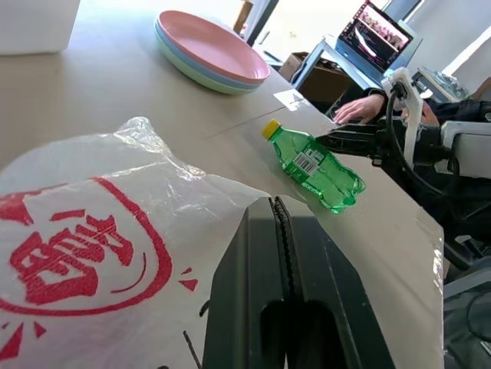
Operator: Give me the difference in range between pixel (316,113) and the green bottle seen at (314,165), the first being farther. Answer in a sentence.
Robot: The additional distance from the camera to pixel (316,113), beyond the green bottle seen at (314,165), is 269 millimetres.
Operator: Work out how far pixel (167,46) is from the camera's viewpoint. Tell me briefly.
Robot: Pixel (167,46) lies at roughly 431 millimetres from the camera.
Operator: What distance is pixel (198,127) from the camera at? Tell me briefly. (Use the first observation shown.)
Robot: The scene depth at pixel (198,127) is 394 millimetres.
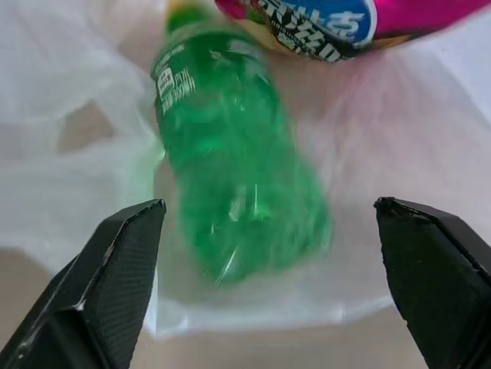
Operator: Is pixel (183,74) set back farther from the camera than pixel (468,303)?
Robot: yep
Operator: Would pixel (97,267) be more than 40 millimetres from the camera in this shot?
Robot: yep
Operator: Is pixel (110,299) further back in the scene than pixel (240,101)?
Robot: nope
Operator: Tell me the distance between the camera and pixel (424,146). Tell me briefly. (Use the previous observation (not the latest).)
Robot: The z-distance from the camera to pixel (424,146) is 321 millimetres.
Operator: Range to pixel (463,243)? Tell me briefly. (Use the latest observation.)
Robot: Pixel (463,243) lies at roughly 66 millimetres from the camera.
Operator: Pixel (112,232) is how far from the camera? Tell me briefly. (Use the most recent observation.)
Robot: Measured from the camera, pixel (112,232) is 71 millimetres away.
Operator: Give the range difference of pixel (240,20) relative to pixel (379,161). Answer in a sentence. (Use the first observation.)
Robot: Taking pixel (379,161) as the reference, pixel (240,20) is farther away by 790 millimetres.
